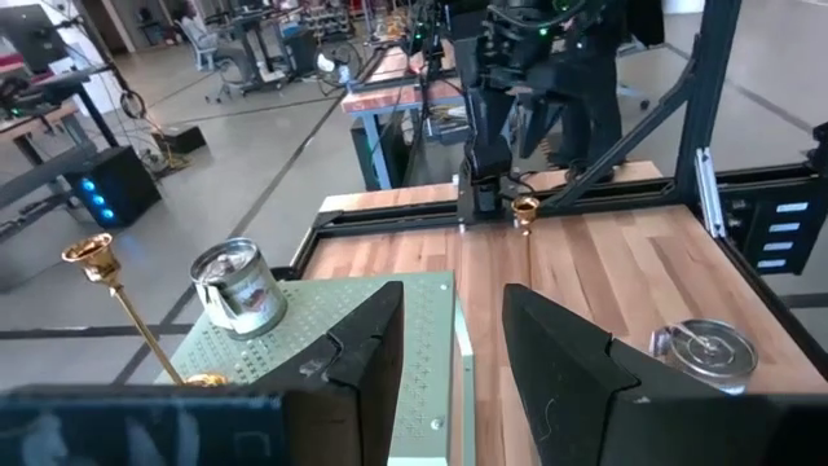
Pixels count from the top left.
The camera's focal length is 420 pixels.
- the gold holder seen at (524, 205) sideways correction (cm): 13 right
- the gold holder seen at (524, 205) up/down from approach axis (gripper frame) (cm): 9 down
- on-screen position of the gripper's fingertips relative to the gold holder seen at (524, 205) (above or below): below
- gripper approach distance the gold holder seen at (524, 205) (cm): 42
